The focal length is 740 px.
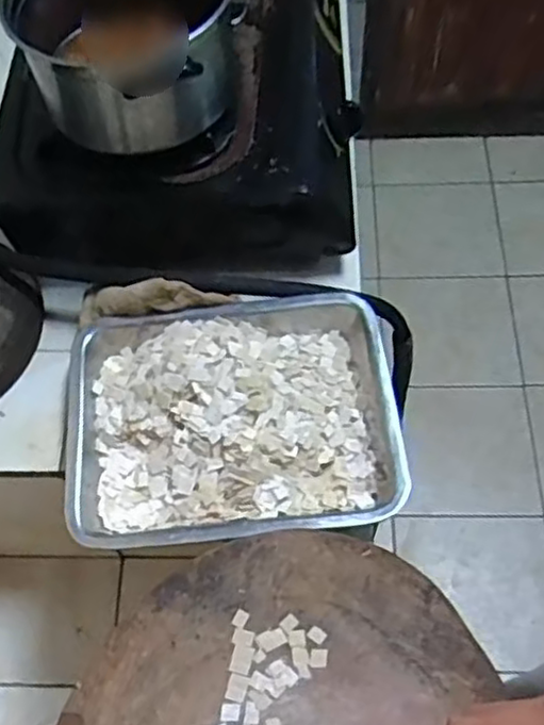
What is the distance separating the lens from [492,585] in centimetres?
136.5

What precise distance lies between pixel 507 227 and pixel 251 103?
1159 mm

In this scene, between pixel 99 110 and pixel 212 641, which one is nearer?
pixel 212 641

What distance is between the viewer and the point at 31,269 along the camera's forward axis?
771 millimetres

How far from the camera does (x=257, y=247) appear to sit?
0.781 m

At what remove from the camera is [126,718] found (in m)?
0.531

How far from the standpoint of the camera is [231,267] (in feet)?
2.612

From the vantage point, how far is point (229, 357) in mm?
704

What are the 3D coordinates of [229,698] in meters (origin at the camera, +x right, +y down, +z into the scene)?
(-0.032, 0.253, 0.535)

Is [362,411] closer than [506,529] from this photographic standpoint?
Yes

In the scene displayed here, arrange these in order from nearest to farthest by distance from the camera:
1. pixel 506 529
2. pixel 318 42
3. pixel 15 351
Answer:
pixel 15 351 → pixel 318 42 → pixel 506 529

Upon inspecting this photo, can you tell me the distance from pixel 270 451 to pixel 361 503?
0.093 meters

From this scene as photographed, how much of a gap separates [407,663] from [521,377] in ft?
3.685

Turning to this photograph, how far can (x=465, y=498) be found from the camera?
1450 millimetres

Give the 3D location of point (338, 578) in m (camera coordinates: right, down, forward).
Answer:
(0.053, 0.174, 0.582)

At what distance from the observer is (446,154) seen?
1.887 meters

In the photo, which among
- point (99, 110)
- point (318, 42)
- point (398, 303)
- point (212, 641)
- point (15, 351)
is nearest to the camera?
point (212, 641)

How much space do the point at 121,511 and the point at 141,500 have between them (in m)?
0.020

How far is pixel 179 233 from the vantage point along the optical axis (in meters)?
0.759

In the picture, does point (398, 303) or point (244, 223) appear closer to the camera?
point (244, 223)

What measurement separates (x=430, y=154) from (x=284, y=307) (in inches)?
50.66

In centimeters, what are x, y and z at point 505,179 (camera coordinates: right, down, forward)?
(55.7, -43.4, 183.6)

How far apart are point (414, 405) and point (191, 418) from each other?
96.2 centimetres
